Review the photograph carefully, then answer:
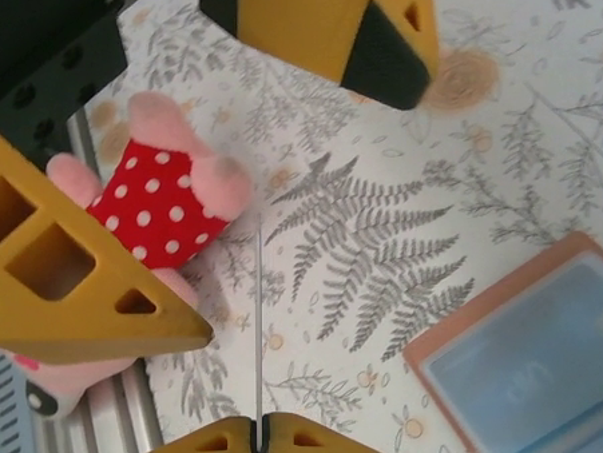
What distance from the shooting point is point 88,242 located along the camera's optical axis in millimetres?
84

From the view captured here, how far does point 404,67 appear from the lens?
0.122 m

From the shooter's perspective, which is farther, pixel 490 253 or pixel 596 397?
pixel 490 253

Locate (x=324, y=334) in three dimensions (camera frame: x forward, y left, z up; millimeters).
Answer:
(293, -12, -60)

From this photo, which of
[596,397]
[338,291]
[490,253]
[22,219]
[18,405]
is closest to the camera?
[22,219]

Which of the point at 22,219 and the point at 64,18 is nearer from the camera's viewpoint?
the point at 22,219

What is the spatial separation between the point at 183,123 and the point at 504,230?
0.192m

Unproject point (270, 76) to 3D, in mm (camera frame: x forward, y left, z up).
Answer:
(390, 23, 109)

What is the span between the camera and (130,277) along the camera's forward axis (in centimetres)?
8.6

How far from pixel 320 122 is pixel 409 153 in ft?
0.222

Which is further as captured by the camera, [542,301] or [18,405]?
[18,405]

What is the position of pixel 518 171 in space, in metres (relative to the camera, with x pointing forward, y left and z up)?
(0.290, -0.114, 0.029)

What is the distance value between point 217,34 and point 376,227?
0.231 meters

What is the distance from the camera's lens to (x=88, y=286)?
8.3 cm

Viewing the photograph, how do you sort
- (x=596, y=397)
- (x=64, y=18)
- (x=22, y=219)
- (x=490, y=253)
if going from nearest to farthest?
(x=22, y=219)
(x=64, y=18)
(x=596, y=397)
(x=490, y=253)

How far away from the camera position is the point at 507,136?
0.984ft

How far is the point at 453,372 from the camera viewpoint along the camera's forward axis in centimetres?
25.1

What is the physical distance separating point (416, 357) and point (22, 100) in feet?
0.690

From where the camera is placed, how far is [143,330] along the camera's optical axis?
0.086 metres

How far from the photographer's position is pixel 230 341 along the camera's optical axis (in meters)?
0.313

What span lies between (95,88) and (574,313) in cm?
21.9

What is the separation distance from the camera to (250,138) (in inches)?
14.70

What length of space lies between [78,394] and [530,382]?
259mm
